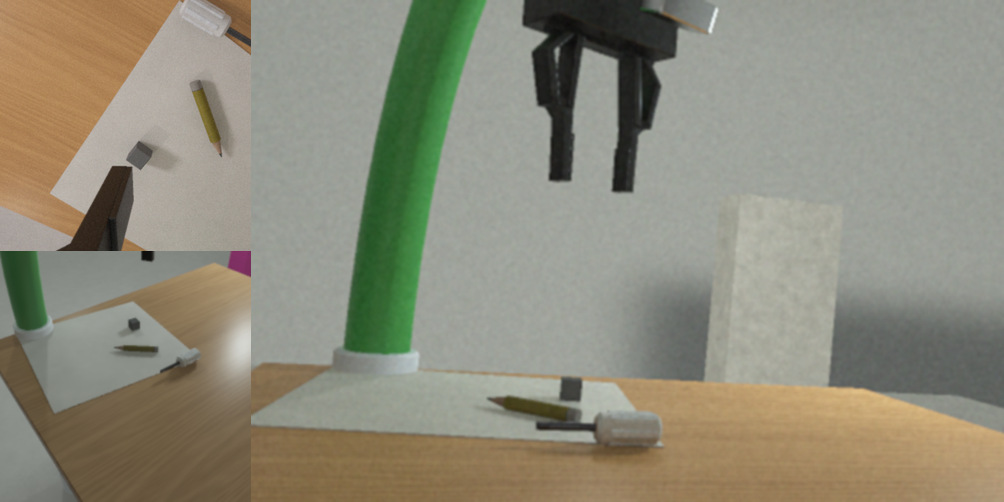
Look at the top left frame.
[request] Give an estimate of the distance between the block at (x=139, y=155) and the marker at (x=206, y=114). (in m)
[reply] 0.087 m
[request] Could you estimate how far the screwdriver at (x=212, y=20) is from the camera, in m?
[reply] 0.282 m
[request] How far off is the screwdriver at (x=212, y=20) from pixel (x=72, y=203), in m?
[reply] 0.278 m
